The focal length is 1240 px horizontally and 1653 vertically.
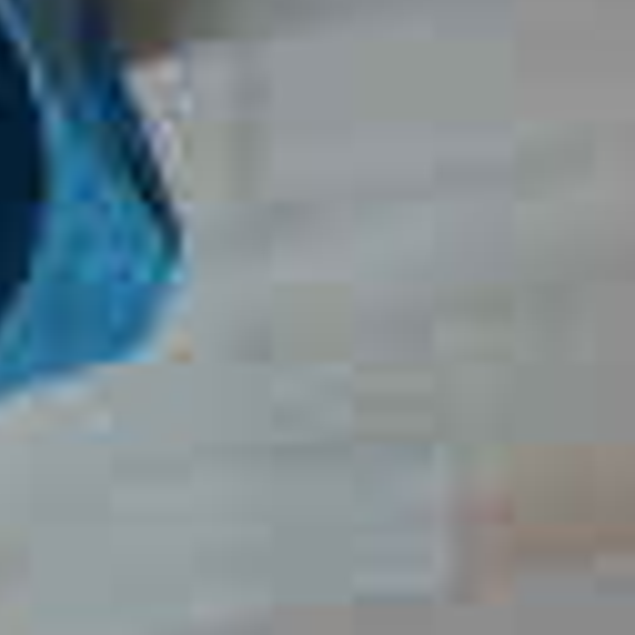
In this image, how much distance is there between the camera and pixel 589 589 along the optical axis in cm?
41.5

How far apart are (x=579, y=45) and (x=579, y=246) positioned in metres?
0.046

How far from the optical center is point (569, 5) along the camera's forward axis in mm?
346

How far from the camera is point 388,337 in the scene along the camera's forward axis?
0.376m

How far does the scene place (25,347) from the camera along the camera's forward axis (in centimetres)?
25.9

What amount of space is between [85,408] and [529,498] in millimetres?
141

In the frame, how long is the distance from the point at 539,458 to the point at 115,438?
5.18 inches

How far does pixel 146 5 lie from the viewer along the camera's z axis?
13.12 inches

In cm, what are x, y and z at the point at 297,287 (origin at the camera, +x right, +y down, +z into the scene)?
(-0.6, -0.7, 36.7)

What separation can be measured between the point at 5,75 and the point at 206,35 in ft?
0.181

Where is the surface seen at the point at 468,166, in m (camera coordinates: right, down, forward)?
(0.042, -0.032, 0.359)

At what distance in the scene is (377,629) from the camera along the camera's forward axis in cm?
41.4

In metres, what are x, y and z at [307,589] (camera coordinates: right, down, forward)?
(-0.003, 0.067, 0.406)

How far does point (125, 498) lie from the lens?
38.7cm

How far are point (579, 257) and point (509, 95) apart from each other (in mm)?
45

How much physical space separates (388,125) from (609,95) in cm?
6.1

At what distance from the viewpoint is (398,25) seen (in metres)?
0.343

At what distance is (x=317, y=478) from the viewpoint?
0.391 metres
